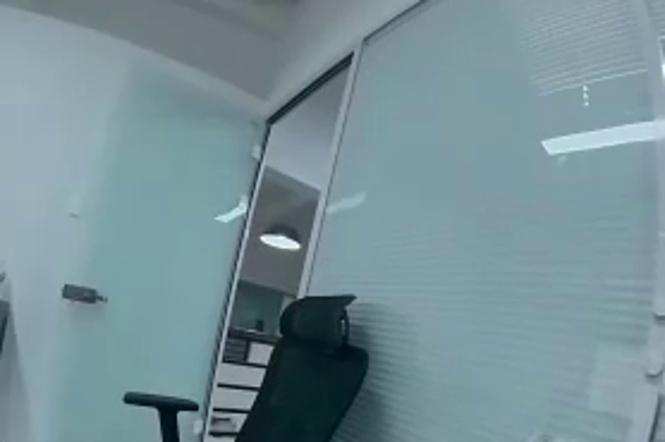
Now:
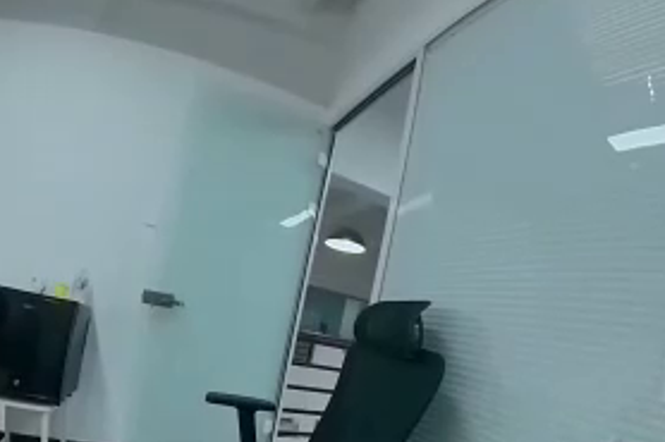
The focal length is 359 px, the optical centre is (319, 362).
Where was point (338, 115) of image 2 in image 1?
[274, 108]
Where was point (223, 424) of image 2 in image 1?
[143, 426]
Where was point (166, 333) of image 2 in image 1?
[88, 330]
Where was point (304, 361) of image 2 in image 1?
[239, 360]
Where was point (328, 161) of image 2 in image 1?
[262, 154]
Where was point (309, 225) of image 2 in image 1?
[242, 220]
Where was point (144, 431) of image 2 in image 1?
[66, 435]
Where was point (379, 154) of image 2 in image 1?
[311, 148]
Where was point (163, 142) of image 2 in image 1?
[91, 128]
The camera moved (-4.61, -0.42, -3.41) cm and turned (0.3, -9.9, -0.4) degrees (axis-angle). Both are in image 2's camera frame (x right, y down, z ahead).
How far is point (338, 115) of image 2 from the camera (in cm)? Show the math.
Match in image 1: (274, 108)
Lens distortion: too large to triangulate
Depth ~ 205.7 cm
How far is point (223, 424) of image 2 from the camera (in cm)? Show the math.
Match in image 1: (143, 426)
Lens distortion: too large to triangulate
Depth ~ 219.6 cm
